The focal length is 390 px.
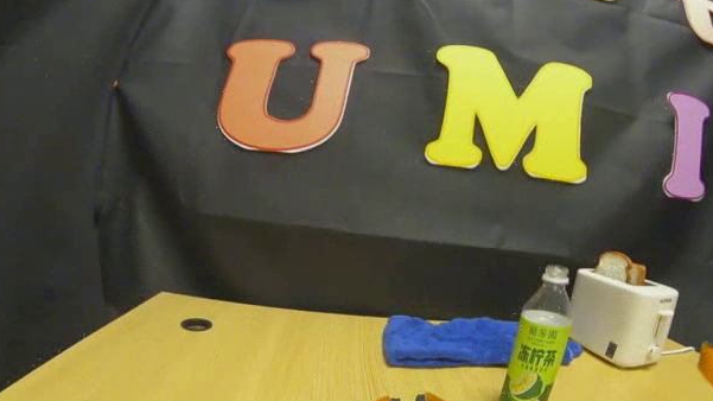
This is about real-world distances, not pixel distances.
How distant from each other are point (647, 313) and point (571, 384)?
18.3cm

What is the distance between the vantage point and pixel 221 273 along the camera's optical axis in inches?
28.41

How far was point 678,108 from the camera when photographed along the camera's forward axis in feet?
2.074

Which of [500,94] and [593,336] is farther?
[500,94]

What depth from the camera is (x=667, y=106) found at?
64.9 centimetres

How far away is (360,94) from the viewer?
74.9 cm

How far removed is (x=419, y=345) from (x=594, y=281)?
13.73 inches

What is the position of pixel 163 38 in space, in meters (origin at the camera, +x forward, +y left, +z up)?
(0.752, 0.472, 0.453)

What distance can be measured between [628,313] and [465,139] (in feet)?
1.544

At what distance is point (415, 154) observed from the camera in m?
0.722

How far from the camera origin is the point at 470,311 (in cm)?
68.5

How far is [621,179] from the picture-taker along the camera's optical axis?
0.660 m

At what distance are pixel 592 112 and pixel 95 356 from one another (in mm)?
1014

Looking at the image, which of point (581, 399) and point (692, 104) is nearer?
point (581, 399)

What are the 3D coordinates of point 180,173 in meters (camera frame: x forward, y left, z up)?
(0.726, 0.363, 0.071)

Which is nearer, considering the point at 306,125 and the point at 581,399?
the point at 581,399

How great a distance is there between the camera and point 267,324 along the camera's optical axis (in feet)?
2.012
